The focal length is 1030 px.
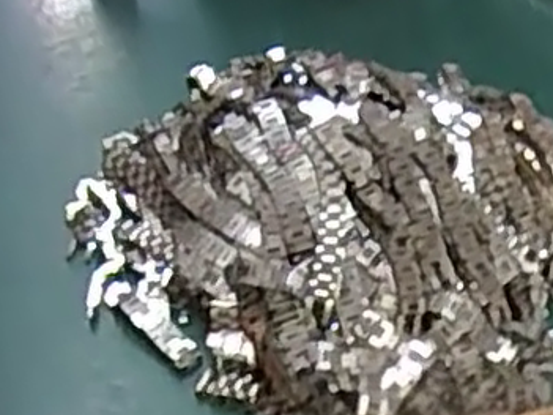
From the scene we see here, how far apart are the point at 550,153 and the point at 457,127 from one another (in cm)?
5.1

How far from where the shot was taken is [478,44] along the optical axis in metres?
0.62

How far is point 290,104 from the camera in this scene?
471mm

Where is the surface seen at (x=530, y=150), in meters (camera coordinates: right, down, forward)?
(0.118, -0.026, 0.468)

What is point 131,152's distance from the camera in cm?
48.1

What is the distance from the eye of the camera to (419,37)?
627mm

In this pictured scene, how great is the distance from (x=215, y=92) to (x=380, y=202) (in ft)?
0.38

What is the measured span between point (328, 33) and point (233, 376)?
28.0 cm

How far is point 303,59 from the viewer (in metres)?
0.48

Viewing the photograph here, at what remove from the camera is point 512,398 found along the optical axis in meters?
0.42

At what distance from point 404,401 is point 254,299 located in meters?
0.07

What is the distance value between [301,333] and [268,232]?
0.142 feet

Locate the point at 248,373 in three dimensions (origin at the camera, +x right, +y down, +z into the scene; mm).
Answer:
(-10, 64, 413)

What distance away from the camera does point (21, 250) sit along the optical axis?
0.46 m

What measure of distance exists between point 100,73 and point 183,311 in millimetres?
155

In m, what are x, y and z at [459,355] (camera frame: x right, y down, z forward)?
(0.073, 0.059, 0.409)

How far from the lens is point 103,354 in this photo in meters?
0.43

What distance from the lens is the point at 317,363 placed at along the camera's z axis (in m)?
0.41
